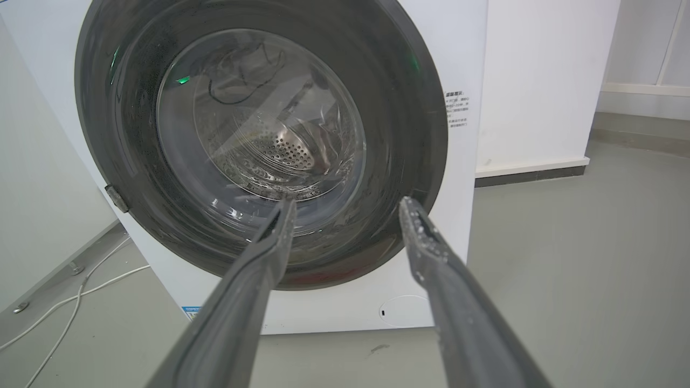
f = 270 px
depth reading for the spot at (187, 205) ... 42.8 centimeters
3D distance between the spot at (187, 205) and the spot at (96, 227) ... 106.9 centimeters
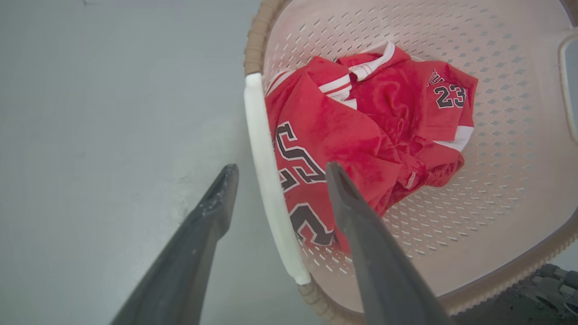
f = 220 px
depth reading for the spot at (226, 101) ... 29.1 centimeters
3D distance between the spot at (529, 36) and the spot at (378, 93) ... 15.4 centimeters
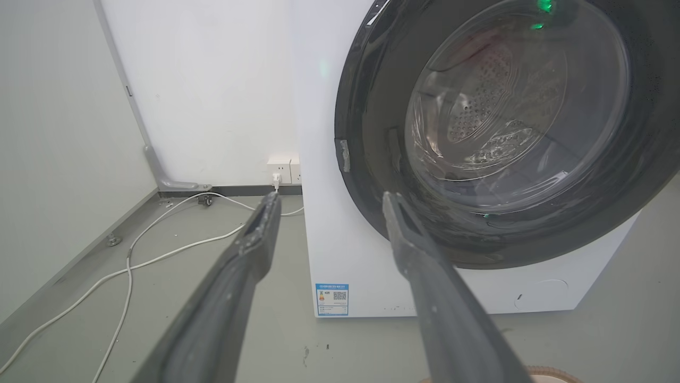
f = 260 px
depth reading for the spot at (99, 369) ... 54.4 centimeters
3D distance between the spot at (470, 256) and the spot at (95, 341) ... 87.8 centimeters
